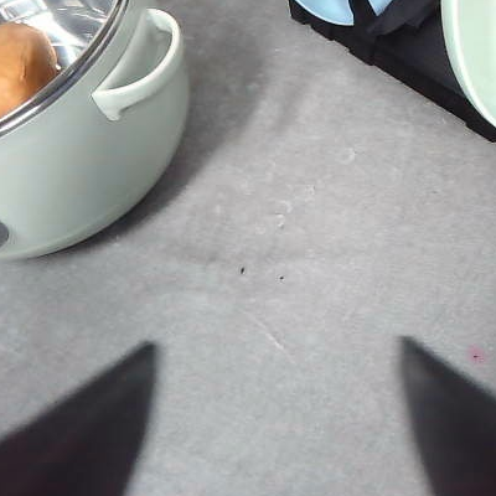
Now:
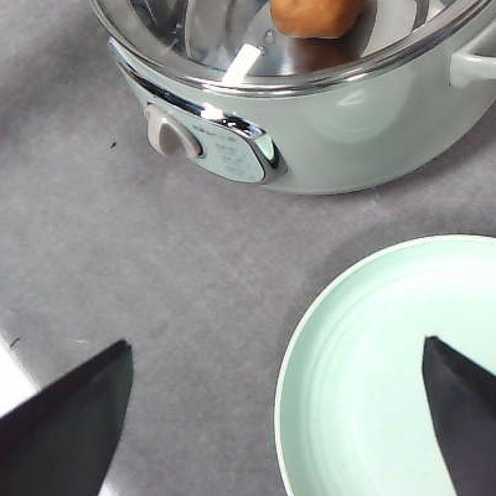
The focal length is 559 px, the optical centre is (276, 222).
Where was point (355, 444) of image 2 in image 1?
hidden
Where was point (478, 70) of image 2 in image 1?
[116, 100]
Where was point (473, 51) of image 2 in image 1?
[108, 87]
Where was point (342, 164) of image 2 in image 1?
[53, 208]
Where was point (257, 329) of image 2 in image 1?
[31, 387]
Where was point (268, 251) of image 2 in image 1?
[30, 316]
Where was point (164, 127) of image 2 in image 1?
out of view
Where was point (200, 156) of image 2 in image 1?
out of view
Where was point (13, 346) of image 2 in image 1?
out of view
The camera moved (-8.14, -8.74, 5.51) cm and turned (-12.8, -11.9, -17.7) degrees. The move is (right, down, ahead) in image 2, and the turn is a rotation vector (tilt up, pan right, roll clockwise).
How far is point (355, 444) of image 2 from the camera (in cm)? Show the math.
In image 1: hidden, so can't triangulate
Estimated depth ≈ 31.7 cm
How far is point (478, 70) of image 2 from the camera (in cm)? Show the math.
In image 1: (116, 100)
Lens distortion: small
Corrected for the turn = (116, 100) rotated by (12.8, 11.9, 17.7) degrees = (293, -61)
Parallax in x = 293 - 478 = -185 px
Pixels from centre = 293 - 276 = 17 px
Depth = (focal length × move right - pixels from centre × move ahead) / parallax = (559 × (-8.14) - 17 × 5.51) / (-185) = (-4550.26 - 93.67) / (-185) = -4643.93 / (-185) = 25.1 cm
